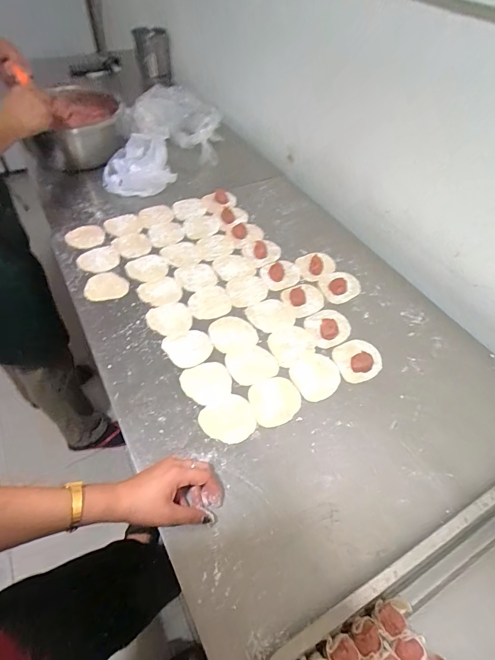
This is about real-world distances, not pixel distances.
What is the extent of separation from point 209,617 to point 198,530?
87 millimetres

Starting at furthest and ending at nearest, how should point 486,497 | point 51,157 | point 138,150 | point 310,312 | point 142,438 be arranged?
1. point 51,157
2. point 138,150
3. point 310,312
4. point 142,438
5. point 486,497

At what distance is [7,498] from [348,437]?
0.419m

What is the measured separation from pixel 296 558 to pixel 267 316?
380 mm

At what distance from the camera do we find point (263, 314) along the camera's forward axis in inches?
26.67

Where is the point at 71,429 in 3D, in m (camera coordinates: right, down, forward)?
(-0.561, 0.316, 1.177)

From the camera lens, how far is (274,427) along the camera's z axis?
0.539 m

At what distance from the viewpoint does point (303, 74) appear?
3.055 feet

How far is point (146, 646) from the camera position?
3.138 ft

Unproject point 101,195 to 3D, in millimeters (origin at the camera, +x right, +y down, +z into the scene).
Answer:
(-353, -325, 889)

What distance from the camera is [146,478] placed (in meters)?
0.438

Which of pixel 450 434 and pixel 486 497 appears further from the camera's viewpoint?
pixel 450 434

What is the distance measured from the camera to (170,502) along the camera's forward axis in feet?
1.419

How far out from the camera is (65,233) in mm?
773

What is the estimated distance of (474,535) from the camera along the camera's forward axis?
456 mm

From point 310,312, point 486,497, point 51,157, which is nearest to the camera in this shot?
point 486,497

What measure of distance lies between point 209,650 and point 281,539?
13.1 centimetres

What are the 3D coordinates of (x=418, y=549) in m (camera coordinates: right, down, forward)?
(0.189, 0.242, 0.407)

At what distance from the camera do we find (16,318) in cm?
91.0

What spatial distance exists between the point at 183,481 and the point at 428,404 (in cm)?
38.7

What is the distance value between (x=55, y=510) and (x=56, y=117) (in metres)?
0.889

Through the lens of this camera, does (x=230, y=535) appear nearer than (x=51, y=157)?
Yes

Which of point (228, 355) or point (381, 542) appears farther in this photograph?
point (228, 355)
